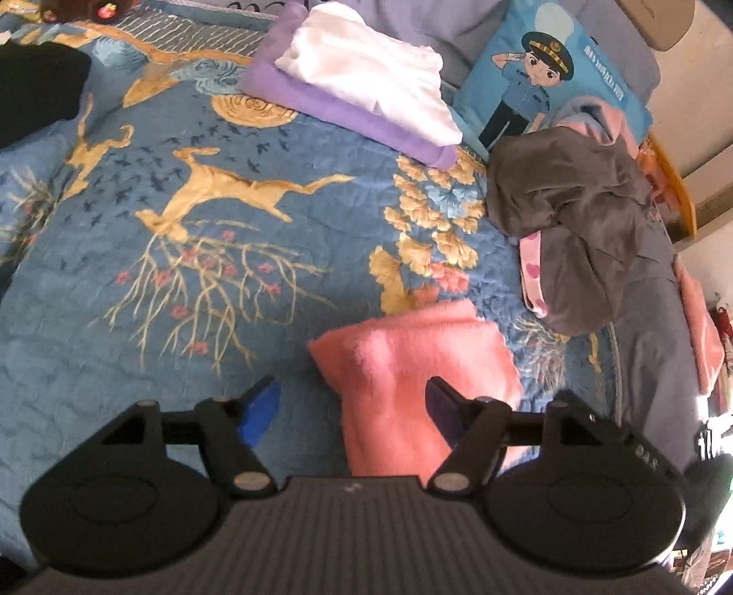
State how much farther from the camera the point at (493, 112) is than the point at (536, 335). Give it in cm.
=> approx. 6.7 centimetres
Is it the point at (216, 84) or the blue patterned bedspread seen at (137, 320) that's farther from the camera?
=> the point at (216, 84)
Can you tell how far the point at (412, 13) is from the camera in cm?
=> approx. 41.3 centimetres
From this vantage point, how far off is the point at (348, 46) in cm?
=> approx. 29.1 centimetres
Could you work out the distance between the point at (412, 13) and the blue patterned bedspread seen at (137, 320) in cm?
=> approx. 59.2 centimetres
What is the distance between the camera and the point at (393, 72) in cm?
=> approx. 31.0 centimetres
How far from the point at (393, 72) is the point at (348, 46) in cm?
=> approx. 5.8 centimetres
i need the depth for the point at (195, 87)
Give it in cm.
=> approx. 29.6 centimetres
